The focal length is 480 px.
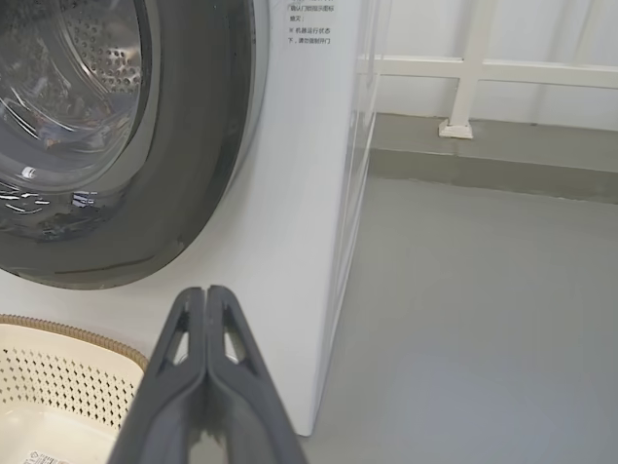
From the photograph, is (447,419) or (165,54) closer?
(165,54)

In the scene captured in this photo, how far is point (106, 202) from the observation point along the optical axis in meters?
0.39

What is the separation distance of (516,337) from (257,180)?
0.53 metres

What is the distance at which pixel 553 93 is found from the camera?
1.17 meters

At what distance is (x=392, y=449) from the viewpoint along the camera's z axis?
22.98 inches

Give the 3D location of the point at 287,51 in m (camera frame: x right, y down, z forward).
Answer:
(-0.015, -0.121, 0.325)

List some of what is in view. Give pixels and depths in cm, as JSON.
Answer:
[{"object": "white railing", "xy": [590, 72], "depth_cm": 104.9}, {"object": "basket", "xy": [10, 433], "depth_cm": 52.6}]

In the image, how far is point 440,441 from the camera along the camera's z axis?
602mm

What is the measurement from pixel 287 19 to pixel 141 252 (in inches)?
8.41

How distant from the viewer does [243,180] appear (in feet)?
1.26

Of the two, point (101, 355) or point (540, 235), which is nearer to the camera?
point (101, 355)

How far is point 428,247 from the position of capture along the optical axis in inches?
37.29

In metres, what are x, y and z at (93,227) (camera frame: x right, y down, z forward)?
(-0.188, -0.003, 0.398)

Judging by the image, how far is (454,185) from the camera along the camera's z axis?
112.3cm

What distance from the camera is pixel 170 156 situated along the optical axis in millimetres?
342

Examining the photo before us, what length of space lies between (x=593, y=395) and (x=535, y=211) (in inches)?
18.81

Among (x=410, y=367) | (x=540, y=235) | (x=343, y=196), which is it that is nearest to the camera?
(x=343, y=196)

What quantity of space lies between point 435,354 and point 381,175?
19.75 inches
